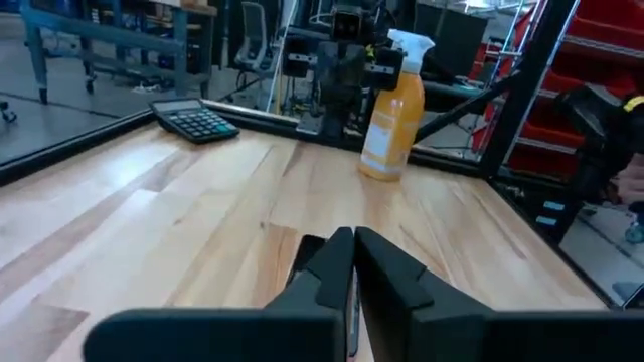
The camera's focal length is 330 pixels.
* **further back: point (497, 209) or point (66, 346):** point (497, 209)
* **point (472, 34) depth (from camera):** 246.2 cm
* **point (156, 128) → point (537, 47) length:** 76.2 cm
